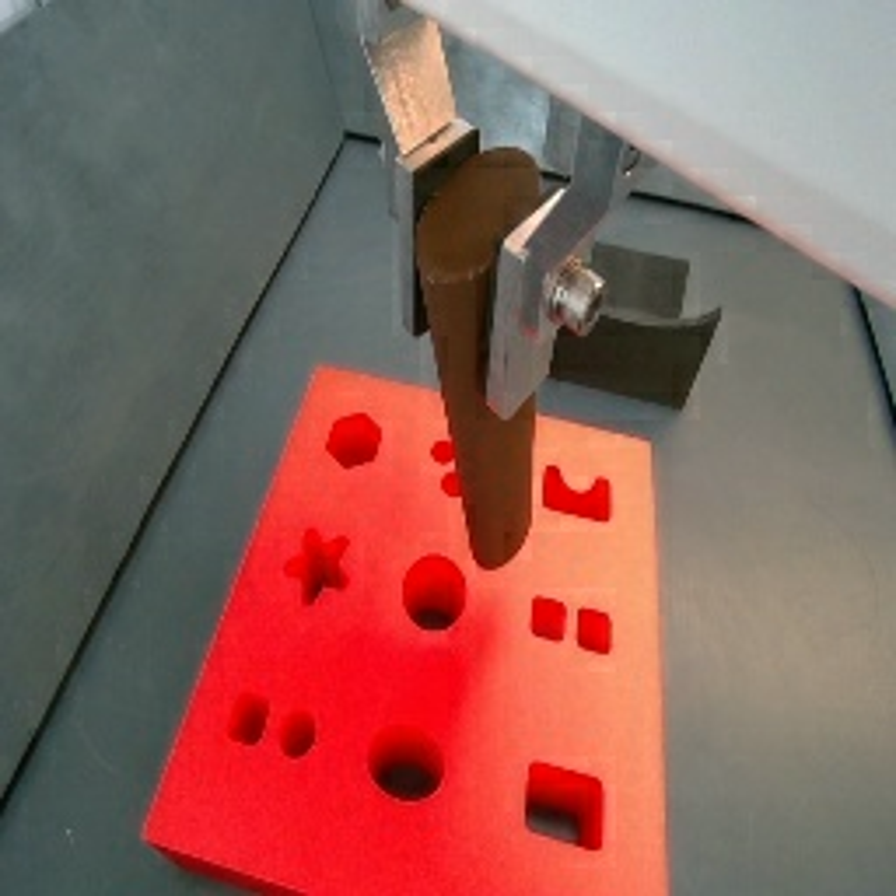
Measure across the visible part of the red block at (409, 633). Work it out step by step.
True size ≈ 23.0 cm
Edges: (218, 633), (656, 633)
Size in pixels = 656 − 218 = 438 px
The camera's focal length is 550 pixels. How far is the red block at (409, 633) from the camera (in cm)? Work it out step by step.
Depth = focal length × true size ÷ size in pixels = 550 × 23.0 ÷ 438 = 28.9 cm
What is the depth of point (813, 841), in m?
0.290
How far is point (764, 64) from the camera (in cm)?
5.8
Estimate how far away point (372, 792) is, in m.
0.249
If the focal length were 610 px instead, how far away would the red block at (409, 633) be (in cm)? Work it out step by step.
Depth = focal length × true size ÷ size in pixels = 610 × 23.0 ÷ 438 = 32.0 cm
